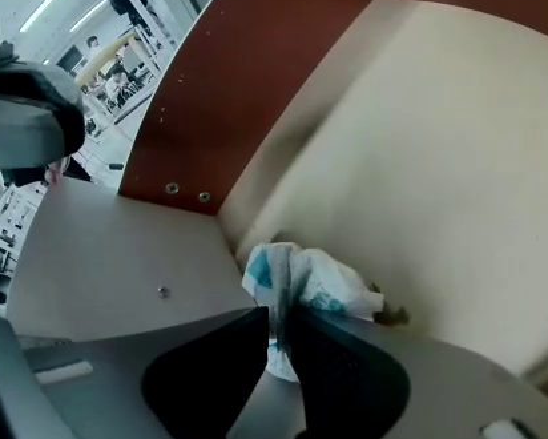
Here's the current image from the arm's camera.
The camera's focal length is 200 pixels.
Tell me the distance between the camera and the spot at pixel <181, 140>.

14.5 cm

Need the farther of the spot at pixel <141, 125> and the spot at pixel <234, 246> from the camera.

the spot at pixel <234, 246>

Depth to the spot at pixel <208, 185>, please.

18.5 cm

Which of the spot at pixel <257, 276> or the spot at pixel <314, 161> is the shorter distance from the camera?

the spot at pixel <257, 276>

